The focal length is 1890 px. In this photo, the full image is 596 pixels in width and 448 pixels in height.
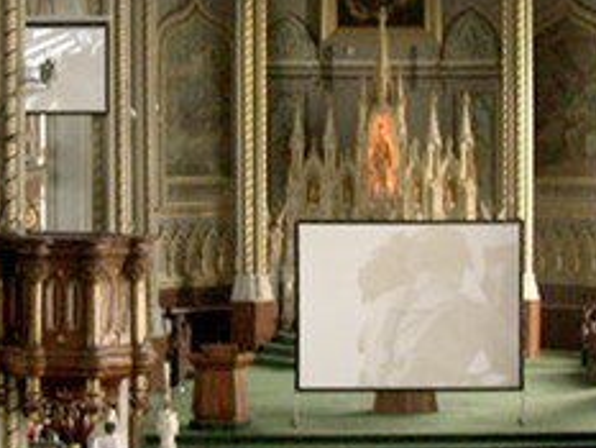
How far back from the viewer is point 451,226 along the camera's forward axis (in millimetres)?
18248

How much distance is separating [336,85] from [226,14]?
2.23 metres

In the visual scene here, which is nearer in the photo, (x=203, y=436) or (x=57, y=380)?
(x=57, y=380)

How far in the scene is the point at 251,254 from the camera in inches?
1186

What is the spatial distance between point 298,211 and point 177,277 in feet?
7.66

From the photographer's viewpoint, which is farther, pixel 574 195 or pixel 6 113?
pixel 574 195

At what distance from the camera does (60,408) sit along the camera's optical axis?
13.2 meters

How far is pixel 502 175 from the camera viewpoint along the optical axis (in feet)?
100

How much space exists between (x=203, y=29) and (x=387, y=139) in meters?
4.50

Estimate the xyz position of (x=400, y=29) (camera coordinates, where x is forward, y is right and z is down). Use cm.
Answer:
(3251, 176, -335)

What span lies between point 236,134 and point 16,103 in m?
16.6

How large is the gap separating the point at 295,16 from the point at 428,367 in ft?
50.0

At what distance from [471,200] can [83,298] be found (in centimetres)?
1653

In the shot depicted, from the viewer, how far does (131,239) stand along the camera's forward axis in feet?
42.4

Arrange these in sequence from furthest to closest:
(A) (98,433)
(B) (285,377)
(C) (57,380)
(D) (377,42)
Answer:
(D) (377,42) > (B) (285,377) > (A) (98,433) > (C) (57,380)

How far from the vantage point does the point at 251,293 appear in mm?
29981

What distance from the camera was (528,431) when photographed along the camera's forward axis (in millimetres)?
22465

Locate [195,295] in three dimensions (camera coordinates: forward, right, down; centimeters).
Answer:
(3108, -167, 118)

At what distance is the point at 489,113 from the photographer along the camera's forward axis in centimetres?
3229

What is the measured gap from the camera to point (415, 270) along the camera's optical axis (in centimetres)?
1823

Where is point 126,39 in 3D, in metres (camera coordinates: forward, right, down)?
(23.61, -2.12, -2.28)

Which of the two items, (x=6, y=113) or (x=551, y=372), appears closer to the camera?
(x=6, y=113)

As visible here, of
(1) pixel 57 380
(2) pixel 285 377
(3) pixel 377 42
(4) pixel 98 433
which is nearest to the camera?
(1) pixel 57 380
